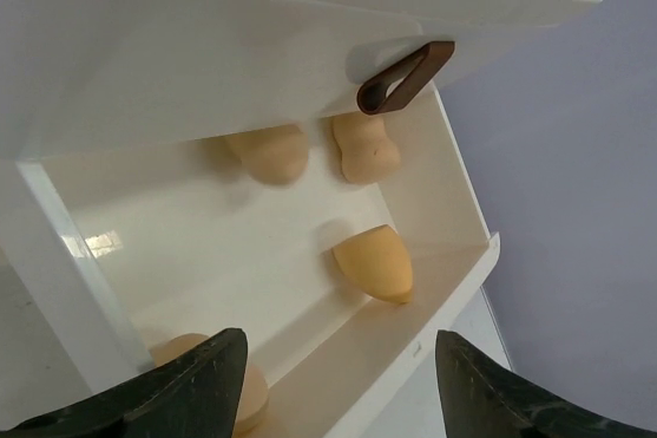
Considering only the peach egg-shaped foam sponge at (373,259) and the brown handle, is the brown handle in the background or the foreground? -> the foreground
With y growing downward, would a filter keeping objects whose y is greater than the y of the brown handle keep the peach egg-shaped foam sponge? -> yes
